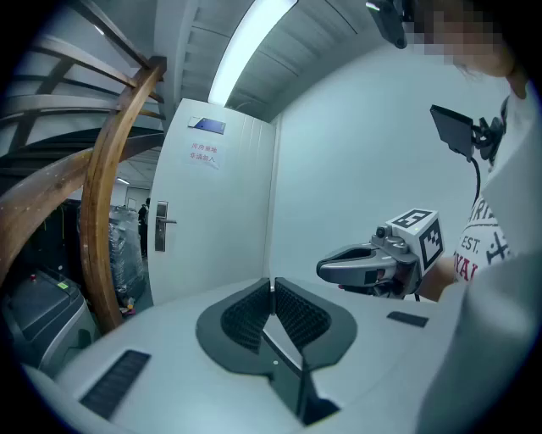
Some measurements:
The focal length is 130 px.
how about the surface at 171,249, is it farther than 200 cm from the camera
Yes or no?

no

Need depth of the white door located at 224,213 from the camera. Reply in plain English.

92.5 cm or so.

Which is farther away in this picture, the surface at 262,137 or the surface at 209,230? Reply in plain English.

Probably the surface at 262,137.

The surface at 349,243: more than 90 cm from the lens or not? Yes or no?

no

So how far away from us is the surface at 262,152 in this picture? Reply in plain English.

106.2 cm.

Find the real distance, not the image one, between the surface at 349,243 and the surface at 171,249. Reply in plain English.

That's roughly 109.8 cm.

